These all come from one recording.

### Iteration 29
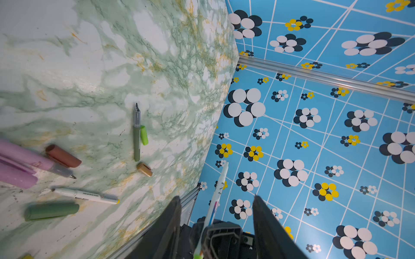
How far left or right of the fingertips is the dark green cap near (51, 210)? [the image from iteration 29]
left 21.6 centimetres
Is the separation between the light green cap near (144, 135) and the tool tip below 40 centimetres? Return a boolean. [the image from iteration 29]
true

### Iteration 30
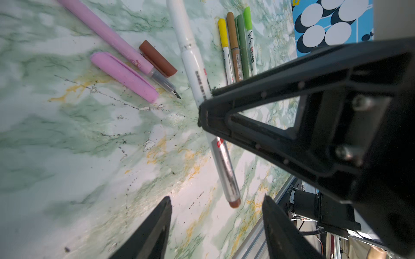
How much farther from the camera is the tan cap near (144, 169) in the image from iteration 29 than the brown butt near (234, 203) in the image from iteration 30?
23.3 centimetres
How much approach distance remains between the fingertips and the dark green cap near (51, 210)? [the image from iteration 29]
6.3 centimetres
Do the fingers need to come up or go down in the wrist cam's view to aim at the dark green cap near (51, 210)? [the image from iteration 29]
down
